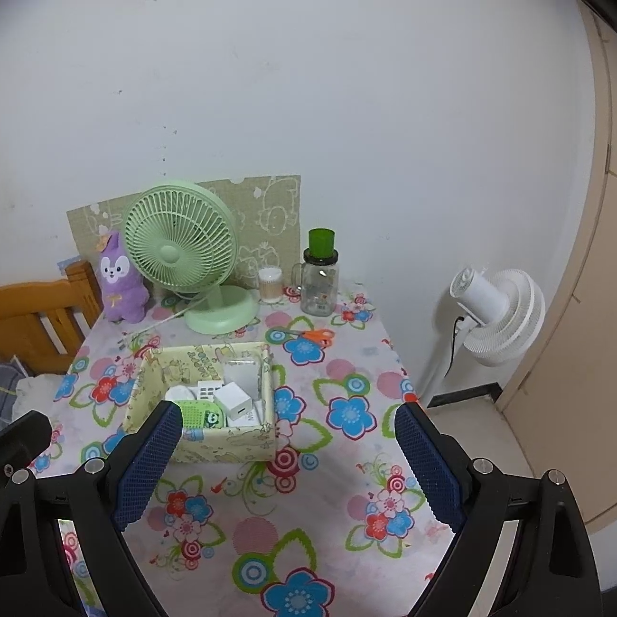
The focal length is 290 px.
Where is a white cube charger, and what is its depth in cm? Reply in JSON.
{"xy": [230, 397], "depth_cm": 40.6}
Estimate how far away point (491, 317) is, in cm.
63.6
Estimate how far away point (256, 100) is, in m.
0.473
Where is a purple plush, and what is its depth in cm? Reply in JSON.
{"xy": [125, 294], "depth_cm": 61.0}
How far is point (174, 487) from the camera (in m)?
0.349
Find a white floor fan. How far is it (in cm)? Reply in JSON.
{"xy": [504, 305], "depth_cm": 61.6}
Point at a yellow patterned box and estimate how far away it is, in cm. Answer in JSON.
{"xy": [167, 367], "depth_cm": 45.1}
